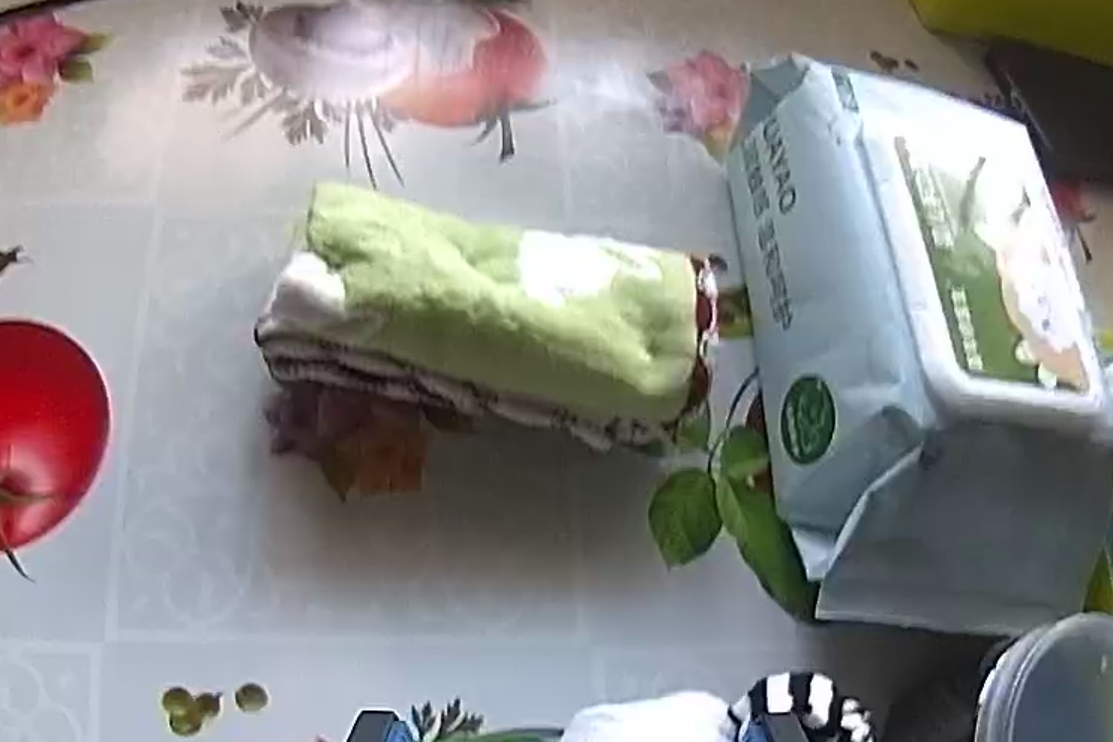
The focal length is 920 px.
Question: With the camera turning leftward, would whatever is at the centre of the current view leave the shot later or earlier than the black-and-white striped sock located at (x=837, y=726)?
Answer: later

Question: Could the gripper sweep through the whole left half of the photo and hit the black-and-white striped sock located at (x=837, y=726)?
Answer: no

